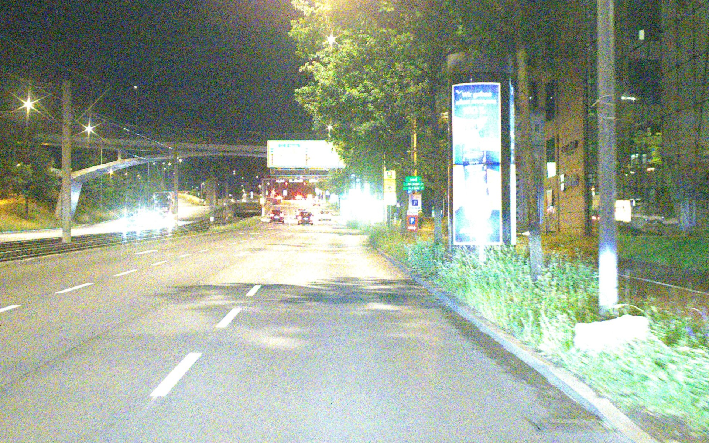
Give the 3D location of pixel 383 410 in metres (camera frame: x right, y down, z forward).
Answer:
(0.24, 1.44, 9.49)

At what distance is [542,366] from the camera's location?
12052mm

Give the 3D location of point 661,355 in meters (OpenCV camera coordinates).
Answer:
(2.45, 1.09, 10.03)

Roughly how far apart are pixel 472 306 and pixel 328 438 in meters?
10.8

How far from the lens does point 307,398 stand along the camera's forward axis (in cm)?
1007

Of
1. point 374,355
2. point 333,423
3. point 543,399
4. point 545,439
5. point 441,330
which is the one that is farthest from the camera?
point 441,330

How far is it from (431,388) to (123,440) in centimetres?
335

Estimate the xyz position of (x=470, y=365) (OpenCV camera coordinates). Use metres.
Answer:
(1.15, 1.43, 12.29)

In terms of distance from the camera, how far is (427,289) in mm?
23900

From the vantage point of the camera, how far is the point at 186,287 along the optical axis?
23502mm

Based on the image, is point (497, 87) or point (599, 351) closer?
point (599, 351)

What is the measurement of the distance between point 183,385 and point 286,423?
2.05m

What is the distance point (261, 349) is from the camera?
13.4 metres

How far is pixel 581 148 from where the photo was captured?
230 ft

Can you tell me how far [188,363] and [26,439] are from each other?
3930mm

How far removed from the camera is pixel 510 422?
8989mm

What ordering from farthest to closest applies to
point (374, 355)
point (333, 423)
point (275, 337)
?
1. point (275, 337)
2. point (374, 355)
3. point (333, 423)

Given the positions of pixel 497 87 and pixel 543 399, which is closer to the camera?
pixel 543 399

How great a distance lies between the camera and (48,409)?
923cm

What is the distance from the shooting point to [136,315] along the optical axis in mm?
17100

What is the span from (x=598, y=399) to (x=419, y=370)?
8.18 feet

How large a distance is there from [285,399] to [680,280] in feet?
51.9

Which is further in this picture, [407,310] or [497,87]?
[497,87]
